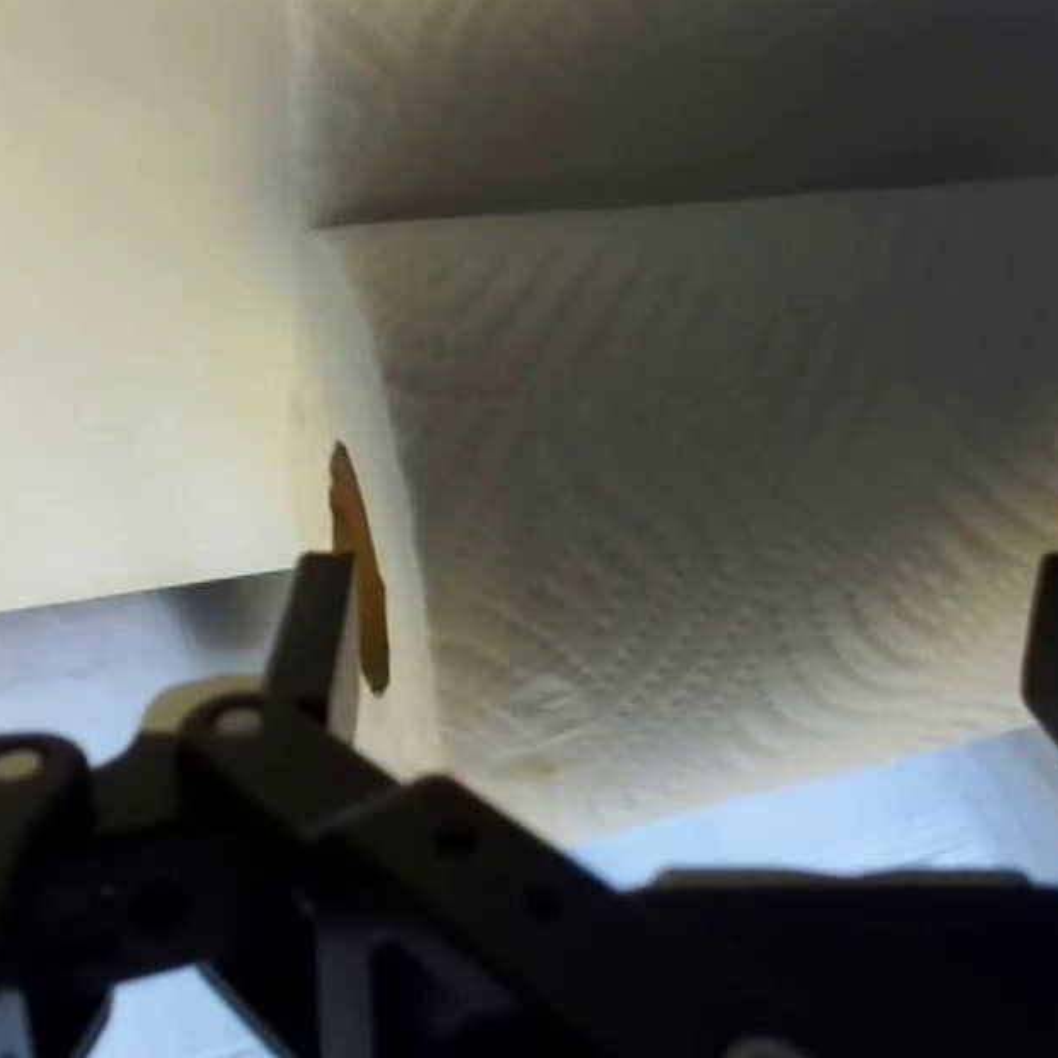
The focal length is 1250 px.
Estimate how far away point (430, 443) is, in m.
0.18
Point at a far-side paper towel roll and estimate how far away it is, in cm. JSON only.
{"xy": [731, 425], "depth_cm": 19.7}
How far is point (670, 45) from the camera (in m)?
0.22
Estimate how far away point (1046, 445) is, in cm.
21.1
